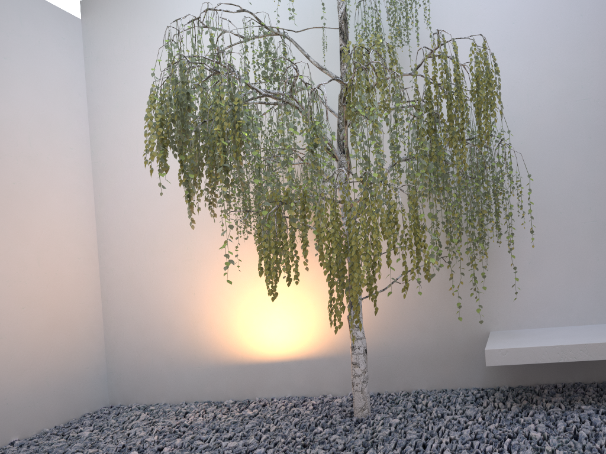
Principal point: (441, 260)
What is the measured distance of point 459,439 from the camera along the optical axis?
2.69 m

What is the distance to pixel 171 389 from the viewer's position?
4062 millimetres

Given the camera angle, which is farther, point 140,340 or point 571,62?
point 140,340

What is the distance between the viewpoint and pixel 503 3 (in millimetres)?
3633

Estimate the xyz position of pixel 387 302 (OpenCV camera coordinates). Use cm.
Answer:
(-41, 32, 379)

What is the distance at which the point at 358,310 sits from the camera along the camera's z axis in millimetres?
2252

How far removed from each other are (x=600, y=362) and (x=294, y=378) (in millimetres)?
2325

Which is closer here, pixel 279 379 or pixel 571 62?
pixel 571 62

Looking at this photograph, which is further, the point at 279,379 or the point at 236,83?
the point at 279,379

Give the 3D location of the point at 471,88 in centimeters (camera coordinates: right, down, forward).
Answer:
(13, -90, 261)

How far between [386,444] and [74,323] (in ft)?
9.45

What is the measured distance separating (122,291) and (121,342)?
422mm

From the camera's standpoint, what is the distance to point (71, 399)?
3.80 meters

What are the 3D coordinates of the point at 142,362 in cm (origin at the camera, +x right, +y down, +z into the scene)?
(-245, 84, 410)

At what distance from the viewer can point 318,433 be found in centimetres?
301

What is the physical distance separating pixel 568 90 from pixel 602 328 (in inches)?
67.3

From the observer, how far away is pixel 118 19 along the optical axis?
408 centimetres

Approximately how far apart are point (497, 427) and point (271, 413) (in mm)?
1679

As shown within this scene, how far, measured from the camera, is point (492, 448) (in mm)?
2507

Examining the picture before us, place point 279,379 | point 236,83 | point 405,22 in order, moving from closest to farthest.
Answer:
point 236,83, point 405,22, point 279,379

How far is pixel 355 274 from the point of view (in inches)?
82.8

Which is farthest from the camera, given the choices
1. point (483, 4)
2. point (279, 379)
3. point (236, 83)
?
point (279, 379)

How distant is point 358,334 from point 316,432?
0.64 meters
